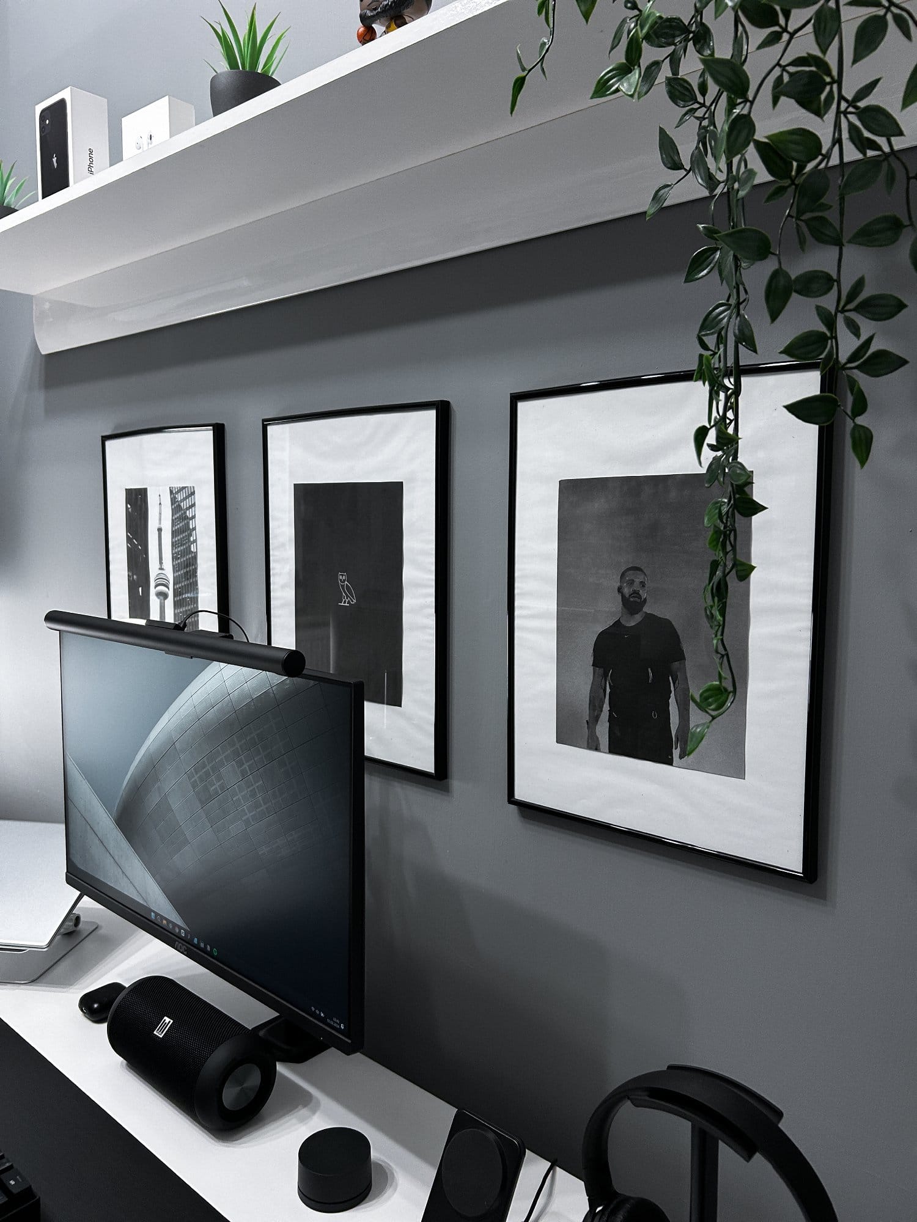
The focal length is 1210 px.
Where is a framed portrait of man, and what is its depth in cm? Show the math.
Pixel: (655, 621)
Endpoints: (640, 379), (692, 848)
Span in pixels = √((692 − 640)² + (848 − 379)²) = 472 px
Actual span ≈ 64.1 cm
Depth = focal length × actual span / span in pixels = 1210 × 64.1 / 472 = 164.3 cm
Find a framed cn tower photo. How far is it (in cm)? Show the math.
Pixel: (165, 522)
Endpoints: (165, 429), (165, 622)
Span in pixels = 622 − 429 = 193 px
Actual span ≈ 38.0 cm
Depth = focal length × actual span / span in pixels = 1210 × 38.0 / 193 = 238.2 cm
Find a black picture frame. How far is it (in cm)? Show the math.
Pixel: (815, 623)
Endpoints: (654, 374), (727, 858)
Span in pixels = √((727 − 654)² + (858 − 374)²) = 489 px
Actual span ≈ 61.5 cm
Depth = focal length × actual span / span in pixels = 1210 × 61.5 / 489 = 152.2 cm
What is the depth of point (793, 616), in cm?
153.0
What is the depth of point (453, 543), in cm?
188.6
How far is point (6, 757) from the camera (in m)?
3.019
